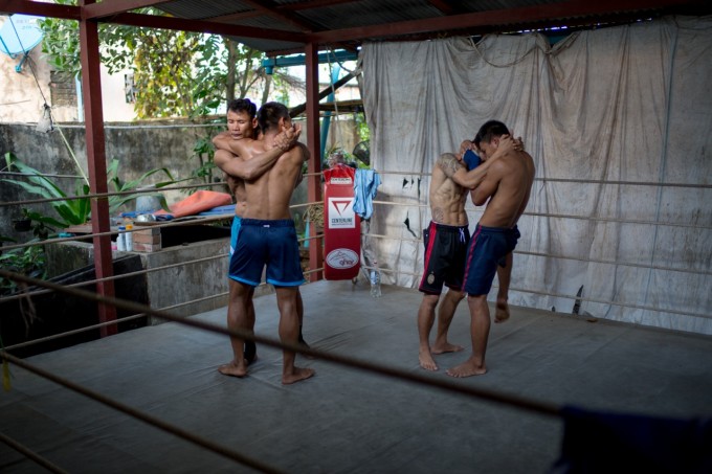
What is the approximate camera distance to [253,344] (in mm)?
4441

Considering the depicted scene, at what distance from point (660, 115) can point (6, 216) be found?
7205 mm

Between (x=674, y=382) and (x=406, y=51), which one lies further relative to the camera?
(x=406, y=51)

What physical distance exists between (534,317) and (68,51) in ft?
26.3

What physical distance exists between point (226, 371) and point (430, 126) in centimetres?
337

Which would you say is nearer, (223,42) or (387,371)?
(387,371)

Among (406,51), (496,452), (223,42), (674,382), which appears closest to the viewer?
(496,452)

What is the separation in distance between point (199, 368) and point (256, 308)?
1464mm

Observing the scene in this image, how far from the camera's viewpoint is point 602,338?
196 inches

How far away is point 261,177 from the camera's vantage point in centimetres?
398

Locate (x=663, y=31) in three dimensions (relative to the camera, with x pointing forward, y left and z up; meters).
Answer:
(5.27, -2.37, 1.58)

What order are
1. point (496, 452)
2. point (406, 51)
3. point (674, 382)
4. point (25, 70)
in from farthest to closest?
1. point (25, 70)
2. point (406, 51)
3. point (674, 382)
4. point (496, 452)

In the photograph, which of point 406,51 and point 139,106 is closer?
point 406,51

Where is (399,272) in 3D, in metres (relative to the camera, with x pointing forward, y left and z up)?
(6.29, -0.40, -0.33)

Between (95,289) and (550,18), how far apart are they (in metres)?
4.03

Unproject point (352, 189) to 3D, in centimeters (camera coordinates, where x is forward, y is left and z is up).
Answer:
(633, 3, 44)

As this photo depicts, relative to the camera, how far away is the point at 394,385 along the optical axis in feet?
13.1

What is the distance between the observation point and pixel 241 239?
13.3 ft

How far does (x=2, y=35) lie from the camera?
1116 cm

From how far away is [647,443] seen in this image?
1.16 m

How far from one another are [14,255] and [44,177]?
1225 mm

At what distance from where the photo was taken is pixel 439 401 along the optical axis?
3.78 meters

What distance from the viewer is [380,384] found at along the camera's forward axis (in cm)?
402
